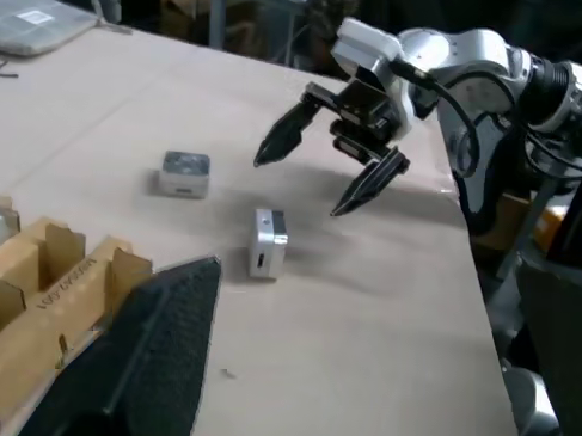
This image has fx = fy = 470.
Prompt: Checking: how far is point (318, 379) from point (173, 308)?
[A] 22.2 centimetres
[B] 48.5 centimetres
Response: [A]

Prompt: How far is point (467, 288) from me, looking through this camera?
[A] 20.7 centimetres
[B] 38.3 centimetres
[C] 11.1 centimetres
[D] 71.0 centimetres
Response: [B]

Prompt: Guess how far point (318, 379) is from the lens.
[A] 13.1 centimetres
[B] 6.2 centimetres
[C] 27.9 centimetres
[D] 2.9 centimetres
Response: [C]

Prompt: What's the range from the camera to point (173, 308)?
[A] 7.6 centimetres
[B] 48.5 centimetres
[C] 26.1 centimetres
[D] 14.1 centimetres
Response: [A]

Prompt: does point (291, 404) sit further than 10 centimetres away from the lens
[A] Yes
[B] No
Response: [A]

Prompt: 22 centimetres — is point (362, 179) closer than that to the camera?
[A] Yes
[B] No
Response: [B]

